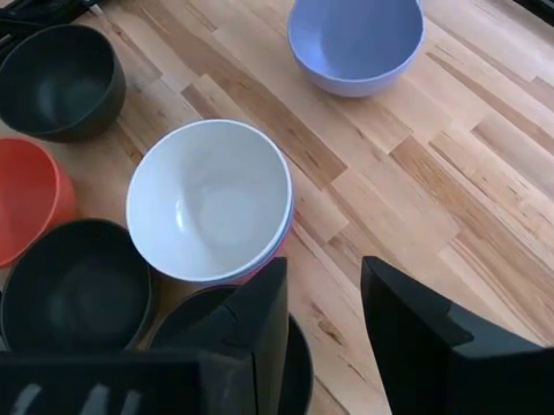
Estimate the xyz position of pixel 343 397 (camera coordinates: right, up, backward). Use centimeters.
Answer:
(6.6, -18.7, -36.5)

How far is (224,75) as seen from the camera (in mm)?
504

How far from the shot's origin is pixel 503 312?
366 mm

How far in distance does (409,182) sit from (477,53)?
19.9cm

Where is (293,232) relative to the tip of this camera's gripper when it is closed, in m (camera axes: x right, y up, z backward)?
(0.004, -0.009, -0.315)

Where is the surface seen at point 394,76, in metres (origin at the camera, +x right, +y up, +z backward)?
(0.126, 0.141, -0.398)

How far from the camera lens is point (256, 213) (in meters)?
0.40

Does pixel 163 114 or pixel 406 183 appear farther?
pixel 163 114

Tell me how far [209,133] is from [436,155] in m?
0.26

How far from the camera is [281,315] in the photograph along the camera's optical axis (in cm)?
8.3

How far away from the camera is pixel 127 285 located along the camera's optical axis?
410 mm

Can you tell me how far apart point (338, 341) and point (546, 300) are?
21.4 cm

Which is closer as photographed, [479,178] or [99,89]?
[479,178]

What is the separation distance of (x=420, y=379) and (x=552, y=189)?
0.43 metres

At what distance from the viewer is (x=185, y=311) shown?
13.50 inches

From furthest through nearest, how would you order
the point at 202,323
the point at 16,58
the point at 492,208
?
1. the point at 16,58
2. the point at 492,208
3. the point at 202,323

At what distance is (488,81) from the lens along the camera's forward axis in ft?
1.46

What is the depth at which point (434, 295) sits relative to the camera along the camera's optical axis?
7.7cm

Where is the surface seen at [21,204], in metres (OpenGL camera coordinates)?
(-0.313, 0.004, -0.469)

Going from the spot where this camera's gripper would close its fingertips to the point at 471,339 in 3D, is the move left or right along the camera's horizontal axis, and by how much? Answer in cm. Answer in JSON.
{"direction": "right", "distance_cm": 1.7}

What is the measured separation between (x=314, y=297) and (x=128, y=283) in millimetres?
201

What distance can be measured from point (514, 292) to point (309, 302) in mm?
209

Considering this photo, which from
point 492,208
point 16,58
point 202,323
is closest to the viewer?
point 202,323

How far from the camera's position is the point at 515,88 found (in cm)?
43.8

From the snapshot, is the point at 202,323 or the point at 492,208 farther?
the point at 492,208

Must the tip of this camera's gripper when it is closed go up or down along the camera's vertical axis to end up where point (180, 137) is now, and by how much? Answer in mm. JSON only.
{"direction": "up", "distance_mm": 90}

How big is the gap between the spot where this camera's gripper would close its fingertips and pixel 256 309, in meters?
0.04
